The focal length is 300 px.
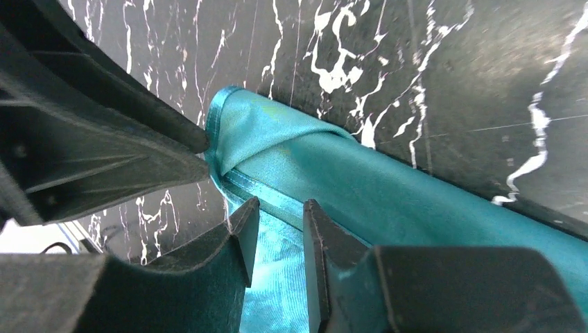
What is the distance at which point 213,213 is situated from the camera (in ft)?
0.804

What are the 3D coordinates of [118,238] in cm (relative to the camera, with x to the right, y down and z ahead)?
(-22.8, 8.9, 38.7)

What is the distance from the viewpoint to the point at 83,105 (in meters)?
0.117

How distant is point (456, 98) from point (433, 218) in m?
0.051

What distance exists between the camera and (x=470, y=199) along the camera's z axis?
12.1 centimetres

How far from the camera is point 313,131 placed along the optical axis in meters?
0.153

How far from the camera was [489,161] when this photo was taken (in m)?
0.121

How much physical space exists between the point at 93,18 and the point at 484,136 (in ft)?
1.243

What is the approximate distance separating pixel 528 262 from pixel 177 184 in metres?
0.157

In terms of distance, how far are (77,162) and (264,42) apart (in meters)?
0.118

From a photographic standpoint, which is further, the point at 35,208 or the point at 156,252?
the point at 156,252

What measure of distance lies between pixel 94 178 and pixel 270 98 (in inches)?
4.08

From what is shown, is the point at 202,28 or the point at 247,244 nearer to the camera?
the point at 247,244

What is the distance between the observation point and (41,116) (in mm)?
115

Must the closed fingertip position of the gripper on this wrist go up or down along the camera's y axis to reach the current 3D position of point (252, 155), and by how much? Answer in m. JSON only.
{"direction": "up", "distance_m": 0.026}

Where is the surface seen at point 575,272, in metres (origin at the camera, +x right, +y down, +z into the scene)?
(0.095, 0.035, 0.101)

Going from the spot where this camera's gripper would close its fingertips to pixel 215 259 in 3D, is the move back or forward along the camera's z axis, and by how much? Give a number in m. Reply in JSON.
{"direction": "back", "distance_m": 0.075}

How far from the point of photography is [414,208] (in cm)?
13.1

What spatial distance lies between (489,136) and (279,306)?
16.3 centimetres

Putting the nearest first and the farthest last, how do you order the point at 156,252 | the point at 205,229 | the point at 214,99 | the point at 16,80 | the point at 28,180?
the point at 16,80 → the point at 28,180 → the point at 214,99 → the point at 205,229 → the point at 156,252

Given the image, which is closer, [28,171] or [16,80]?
[16,80]

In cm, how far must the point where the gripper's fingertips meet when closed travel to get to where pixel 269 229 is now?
4.9

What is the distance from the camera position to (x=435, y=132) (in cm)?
13.1

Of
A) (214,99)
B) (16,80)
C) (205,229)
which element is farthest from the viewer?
(205,229)

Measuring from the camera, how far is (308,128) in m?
0.153

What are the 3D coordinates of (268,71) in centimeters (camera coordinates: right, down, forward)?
(-1.6, -6.0, 18.3)

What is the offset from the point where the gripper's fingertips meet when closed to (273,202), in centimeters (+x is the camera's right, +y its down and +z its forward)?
(-0.4, 0.2, 2.7)
